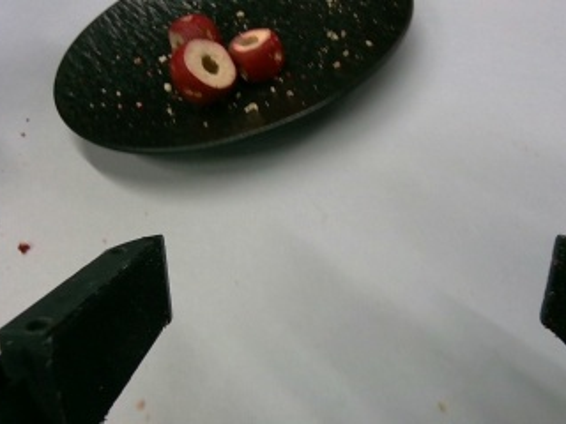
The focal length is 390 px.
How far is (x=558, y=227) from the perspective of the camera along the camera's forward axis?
12.8cm

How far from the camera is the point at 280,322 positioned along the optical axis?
0.135 meters

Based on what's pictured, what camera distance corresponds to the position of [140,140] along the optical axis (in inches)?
7.13

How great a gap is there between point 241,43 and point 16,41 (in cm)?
23.6

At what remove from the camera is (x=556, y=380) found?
0.103m

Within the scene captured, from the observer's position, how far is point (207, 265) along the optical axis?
0.157 metres

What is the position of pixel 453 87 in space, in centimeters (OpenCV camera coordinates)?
(8.4, -6.2, 18.2)

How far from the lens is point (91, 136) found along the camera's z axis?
18.8 cm

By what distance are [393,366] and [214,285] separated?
0.072m

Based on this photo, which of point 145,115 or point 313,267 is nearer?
point 313,267

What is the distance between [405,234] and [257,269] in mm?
59

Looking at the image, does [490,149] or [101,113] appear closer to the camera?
[490,149]

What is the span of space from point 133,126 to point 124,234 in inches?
2.11

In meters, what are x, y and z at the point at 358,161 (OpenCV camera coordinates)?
(0.034, -0.023, 0.170)

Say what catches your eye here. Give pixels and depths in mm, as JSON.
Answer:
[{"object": "plate", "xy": [122, 106], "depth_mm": 211}, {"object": "table", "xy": [405, 265], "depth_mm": 135}]

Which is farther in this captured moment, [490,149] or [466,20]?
[466,20]

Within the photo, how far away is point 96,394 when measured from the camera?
0.217 ft

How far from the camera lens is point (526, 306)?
0.116 m
